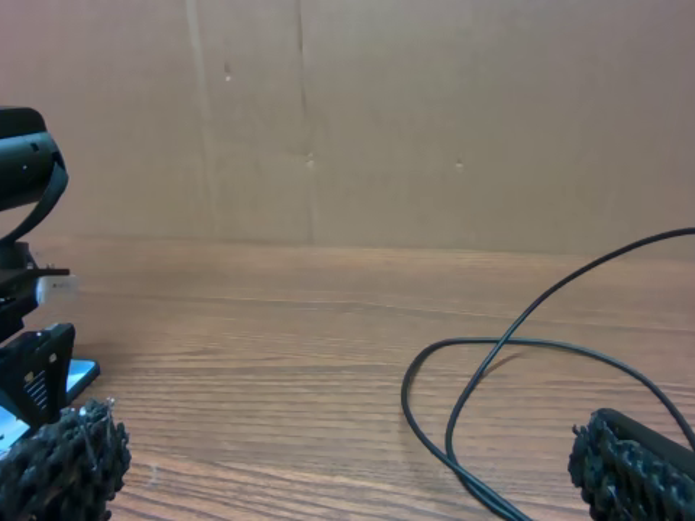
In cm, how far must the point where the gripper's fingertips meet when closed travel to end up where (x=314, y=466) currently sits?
24.4

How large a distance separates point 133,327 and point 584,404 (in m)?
0.420

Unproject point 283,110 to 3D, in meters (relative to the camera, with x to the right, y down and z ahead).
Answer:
(-0.081, -0.189, 0.592)

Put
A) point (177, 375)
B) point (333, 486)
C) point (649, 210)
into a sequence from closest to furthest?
1. point (333, 486)
2. point (177, 375)
3. point (649, 210)

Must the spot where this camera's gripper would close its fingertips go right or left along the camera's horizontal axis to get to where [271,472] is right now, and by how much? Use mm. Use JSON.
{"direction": "left", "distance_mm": 52}

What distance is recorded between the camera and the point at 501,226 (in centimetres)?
59.7

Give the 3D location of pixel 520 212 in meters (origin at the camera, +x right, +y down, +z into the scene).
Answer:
(0.218, -0.061, 0.585)

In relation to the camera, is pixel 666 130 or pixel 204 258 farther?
pixel 204 258

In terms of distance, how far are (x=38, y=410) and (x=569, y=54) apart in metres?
0.594

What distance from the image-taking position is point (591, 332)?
437 millimetres

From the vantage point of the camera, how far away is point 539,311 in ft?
1.550

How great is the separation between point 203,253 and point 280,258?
11.1 cm

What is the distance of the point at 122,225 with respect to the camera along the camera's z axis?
0.701 m

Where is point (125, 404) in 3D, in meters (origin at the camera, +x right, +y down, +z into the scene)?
(-0.177, 0.115, 0.378)

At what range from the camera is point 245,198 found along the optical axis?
648 mm

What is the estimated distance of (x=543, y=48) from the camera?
511 mm

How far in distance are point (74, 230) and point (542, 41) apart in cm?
69.2

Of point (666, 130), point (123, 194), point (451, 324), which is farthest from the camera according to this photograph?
point (123, 194)

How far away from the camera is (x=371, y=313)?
487 millimetres

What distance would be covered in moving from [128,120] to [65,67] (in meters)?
0.102

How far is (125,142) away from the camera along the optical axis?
647mm

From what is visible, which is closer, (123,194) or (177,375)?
(177,375)

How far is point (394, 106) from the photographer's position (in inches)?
22.22

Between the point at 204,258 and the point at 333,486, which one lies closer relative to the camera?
the point at 333,486

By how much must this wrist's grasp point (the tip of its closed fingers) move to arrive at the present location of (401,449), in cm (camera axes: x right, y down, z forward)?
(3.5, 9.6, 22.8)

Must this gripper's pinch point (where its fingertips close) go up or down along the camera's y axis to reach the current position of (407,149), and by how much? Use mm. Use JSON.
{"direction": "up", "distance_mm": 172}

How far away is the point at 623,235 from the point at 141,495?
0.576 metres
